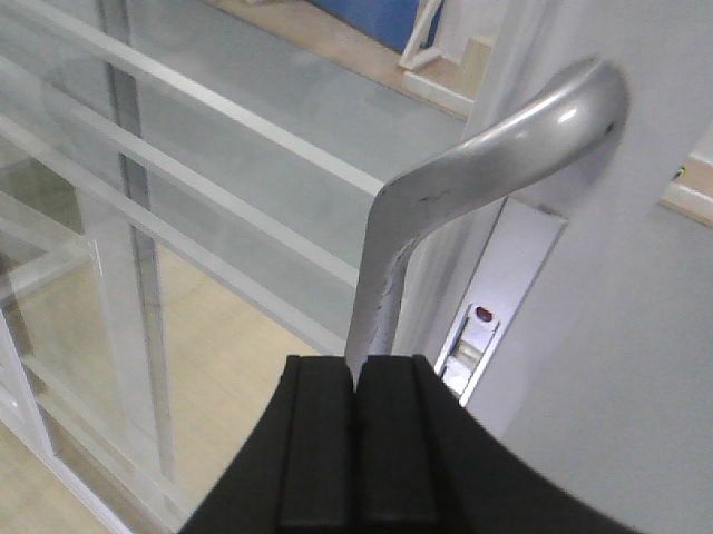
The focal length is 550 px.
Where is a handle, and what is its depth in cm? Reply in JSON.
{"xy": [478, 144], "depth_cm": 19.9}
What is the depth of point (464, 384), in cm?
34.4
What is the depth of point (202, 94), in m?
0.335
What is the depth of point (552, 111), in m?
0.196
